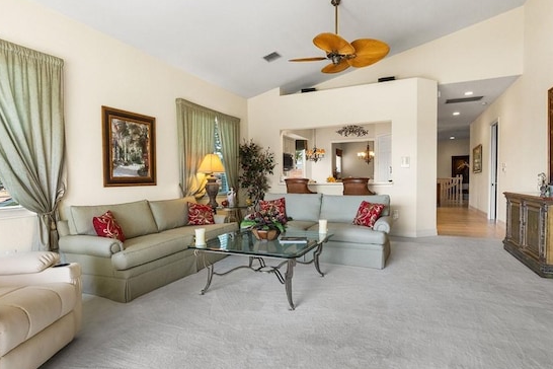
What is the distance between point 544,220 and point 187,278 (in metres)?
4.02

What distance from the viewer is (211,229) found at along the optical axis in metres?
4.09

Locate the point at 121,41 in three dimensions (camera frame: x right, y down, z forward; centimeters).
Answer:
(-203, -187, 411)

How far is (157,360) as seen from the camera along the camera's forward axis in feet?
6.29

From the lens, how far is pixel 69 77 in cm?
355

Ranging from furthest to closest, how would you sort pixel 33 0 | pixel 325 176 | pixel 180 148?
pixel 325 176 → pixel 180 148 → pixel 33 0

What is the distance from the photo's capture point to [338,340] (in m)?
2.12

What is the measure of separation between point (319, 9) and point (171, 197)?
3580 millimetres

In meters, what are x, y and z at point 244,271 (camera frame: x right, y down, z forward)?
(-0.38, 1.05, 3.73)

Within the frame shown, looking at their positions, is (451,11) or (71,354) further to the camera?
(451,11)

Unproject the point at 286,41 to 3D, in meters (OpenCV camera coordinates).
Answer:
(0.16, -2.31, 5.04)

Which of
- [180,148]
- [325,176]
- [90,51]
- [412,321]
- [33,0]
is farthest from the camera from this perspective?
[325,176]

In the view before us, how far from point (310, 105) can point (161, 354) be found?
5.68 metres

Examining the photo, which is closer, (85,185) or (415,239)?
(85,185)

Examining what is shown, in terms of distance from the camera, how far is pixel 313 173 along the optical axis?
10888 mm

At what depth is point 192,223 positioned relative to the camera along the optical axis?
14.7ft

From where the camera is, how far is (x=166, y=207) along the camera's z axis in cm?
425

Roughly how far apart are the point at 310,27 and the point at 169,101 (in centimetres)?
247

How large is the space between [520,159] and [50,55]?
726cm

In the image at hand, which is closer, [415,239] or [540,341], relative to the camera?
[540,341]

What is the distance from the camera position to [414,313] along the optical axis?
252 centimetres

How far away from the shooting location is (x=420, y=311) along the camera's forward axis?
8.39 feet

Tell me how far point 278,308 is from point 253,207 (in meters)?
3.56
